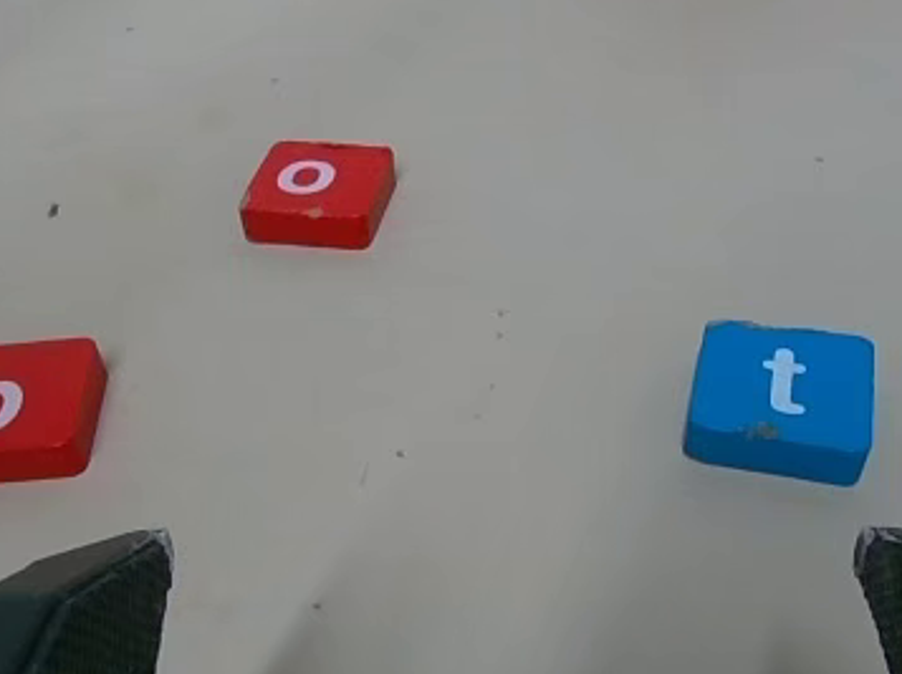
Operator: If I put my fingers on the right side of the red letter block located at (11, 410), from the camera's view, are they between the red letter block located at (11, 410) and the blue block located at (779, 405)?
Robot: Yes
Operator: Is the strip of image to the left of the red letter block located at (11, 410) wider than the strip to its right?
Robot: No
